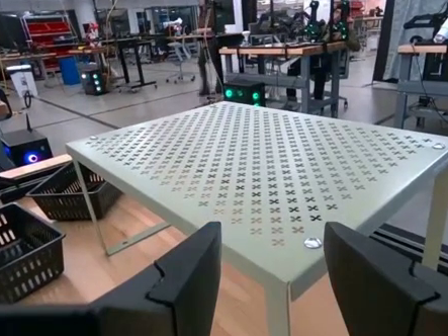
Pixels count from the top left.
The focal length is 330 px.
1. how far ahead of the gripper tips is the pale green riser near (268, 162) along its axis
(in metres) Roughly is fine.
Around 0.16 m.
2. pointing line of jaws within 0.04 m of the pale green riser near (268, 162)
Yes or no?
Yes.
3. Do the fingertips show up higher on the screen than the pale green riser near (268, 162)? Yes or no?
No.
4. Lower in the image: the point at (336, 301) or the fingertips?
The point at (336, 301).
